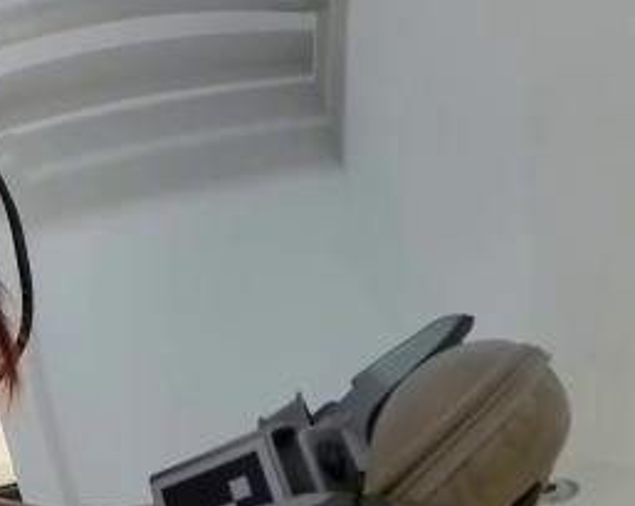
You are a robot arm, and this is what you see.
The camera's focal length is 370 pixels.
- How far from the case at (473, 408) is the spot at pixel (179, 213) in centimeters? Reply in plain English.
- I'd say 114.8 centimetres.
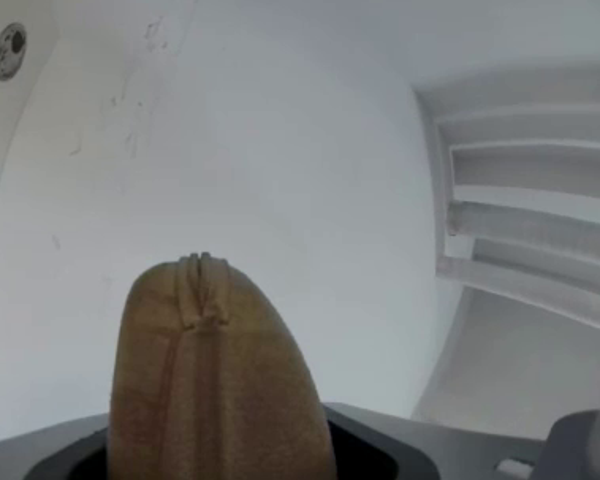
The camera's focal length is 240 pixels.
- How far from the spot at pixel (372, 306) is the spot at pixel (171, 222) in centimeters? Reply in plain English.
- I'd say 62.6 centimetres.
